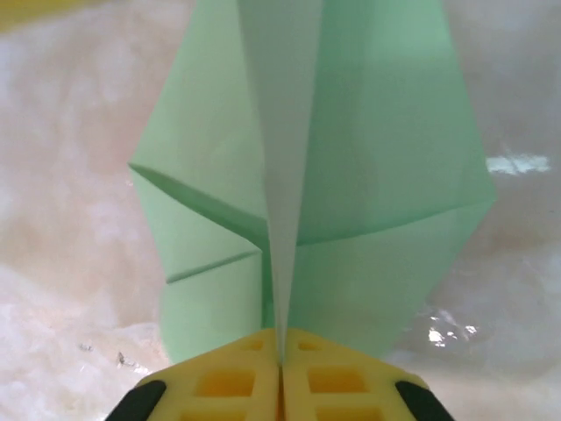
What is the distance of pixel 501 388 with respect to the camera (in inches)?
3.91

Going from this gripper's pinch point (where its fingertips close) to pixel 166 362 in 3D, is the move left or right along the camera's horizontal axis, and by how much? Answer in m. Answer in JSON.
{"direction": "left", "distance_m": 0.040}

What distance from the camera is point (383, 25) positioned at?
9.1 cm

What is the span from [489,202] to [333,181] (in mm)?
42

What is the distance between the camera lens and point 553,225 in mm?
91

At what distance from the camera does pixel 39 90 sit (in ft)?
0.362

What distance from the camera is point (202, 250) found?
0.108 metres

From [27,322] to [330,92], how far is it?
133 mm

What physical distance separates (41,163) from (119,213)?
32 mm

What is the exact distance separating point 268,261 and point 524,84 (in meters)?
0.083

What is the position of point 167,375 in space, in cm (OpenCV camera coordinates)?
(-2.2, 3.1, 6.6)

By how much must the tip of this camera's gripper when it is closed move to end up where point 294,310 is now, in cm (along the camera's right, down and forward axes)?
(0.3, -0.6, 1.2)

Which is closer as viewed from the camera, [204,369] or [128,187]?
[204,369]

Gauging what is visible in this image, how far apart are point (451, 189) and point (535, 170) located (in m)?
0.021

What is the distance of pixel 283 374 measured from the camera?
0.066 meters

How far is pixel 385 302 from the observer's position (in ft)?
0.330

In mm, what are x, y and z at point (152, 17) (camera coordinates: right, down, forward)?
(-38, -58, 101)

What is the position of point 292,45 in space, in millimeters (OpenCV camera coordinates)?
(3, -47, 96)

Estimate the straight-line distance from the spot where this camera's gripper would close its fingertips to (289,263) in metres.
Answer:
0.023

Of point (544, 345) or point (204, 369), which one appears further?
point (544, 345)

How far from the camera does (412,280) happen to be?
0.323 ft

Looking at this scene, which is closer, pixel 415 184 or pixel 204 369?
pixel 204 369

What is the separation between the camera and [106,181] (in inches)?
4.37

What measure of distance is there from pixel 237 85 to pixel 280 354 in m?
0.073

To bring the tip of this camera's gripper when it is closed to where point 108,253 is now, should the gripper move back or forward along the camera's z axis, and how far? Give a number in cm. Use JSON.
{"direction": "forward", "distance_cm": 2.2}
